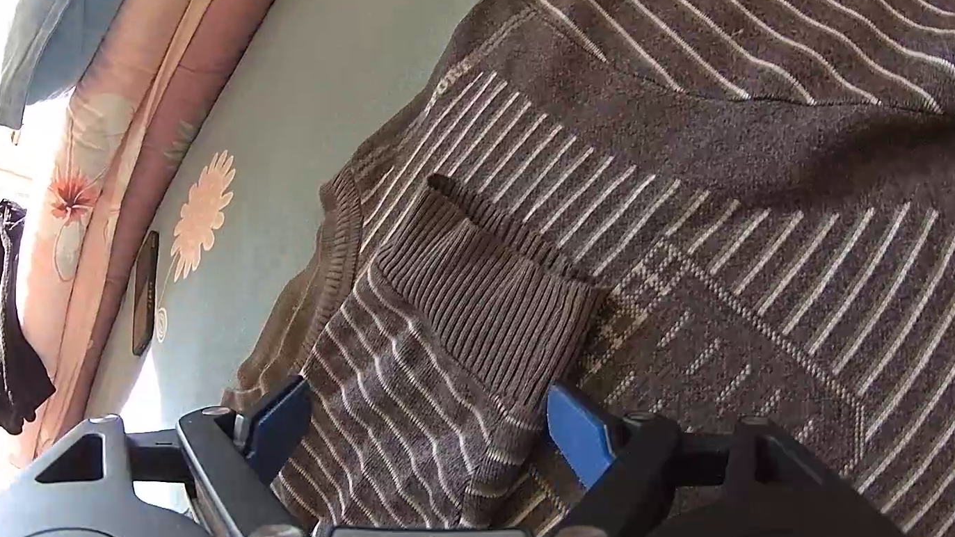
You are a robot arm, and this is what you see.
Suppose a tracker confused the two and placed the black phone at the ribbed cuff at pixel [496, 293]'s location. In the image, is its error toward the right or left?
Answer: right
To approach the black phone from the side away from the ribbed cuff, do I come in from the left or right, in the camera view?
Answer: left
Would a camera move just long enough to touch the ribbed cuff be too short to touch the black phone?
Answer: yes
